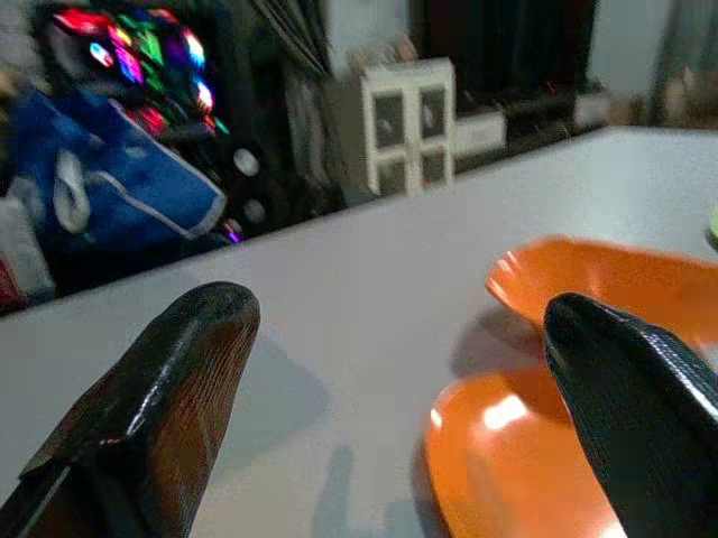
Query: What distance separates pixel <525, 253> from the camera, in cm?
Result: Around 42.9 centimetres
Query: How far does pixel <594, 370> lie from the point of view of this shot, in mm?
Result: Around 83 millimetres
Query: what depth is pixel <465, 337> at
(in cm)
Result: Around 39.8 centimetres
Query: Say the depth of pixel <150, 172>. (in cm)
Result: Around 72.5 centimetres
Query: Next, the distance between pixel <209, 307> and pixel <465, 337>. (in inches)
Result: Around 13.4 inches
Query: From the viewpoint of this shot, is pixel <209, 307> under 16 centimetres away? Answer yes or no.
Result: Yes
